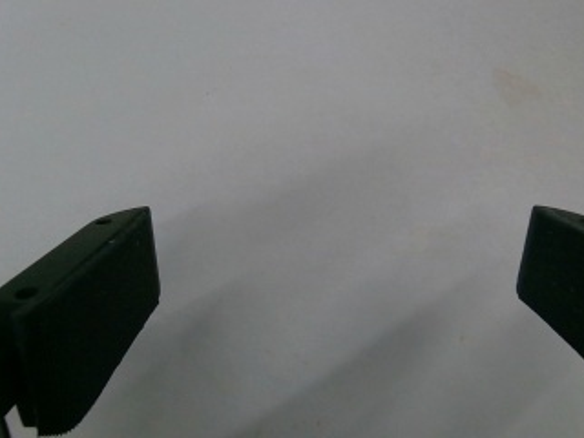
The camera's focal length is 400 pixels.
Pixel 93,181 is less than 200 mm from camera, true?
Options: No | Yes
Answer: Yes
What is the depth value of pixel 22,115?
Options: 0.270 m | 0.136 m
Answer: 0.136 m
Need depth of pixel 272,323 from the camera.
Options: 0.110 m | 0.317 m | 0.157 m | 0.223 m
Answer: 0.110 m
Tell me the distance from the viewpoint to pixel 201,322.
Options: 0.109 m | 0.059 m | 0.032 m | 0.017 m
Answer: 0.109 m
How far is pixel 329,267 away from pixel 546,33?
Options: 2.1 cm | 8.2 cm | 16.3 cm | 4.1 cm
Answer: 16.3 cm
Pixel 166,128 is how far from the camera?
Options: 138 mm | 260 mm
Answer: 138 mm
